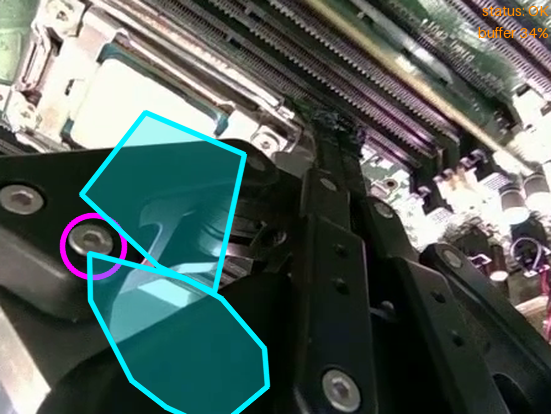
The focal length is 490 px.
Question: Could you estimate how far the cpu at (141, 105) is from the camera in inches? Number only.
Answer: 5.9

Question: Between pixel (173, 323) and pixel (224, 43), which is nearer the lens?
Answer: pixel (173, 323)

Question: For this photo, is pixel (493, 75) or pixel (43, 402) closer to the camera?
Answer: pixel (43, 402)

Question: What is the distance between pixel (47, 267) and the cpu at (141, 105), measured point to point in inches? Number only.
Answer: 3.6

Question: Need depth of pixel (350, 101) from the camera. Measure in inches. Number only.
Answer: 5.6

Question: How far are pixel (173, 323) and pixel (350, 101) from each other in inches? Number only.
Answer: 3.7

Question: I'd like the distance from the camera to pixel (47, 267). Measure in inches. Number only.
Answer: 2.7

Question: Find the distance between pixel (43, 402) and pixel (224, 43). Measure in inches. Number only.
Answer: 4.1

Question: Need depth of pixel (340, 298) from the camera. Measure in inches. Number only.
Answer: 3.1

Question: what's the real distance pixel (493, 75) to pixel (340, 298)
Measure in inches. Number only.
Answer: 3.5

